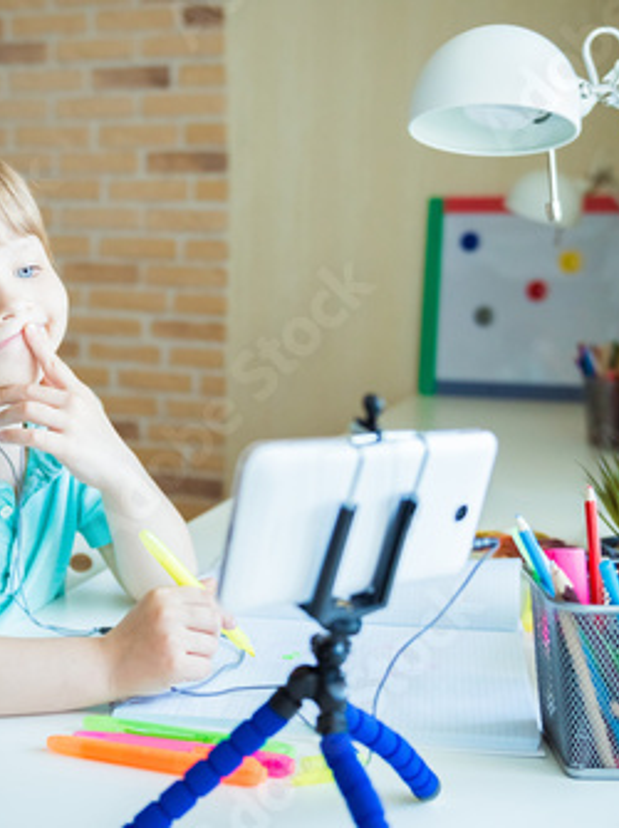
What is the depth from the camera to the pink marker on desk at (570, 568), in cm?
76.3
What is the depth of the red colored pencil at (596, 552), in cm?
73.8
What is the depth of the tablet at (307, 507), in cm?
58.7
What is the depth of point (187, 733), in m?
0.750
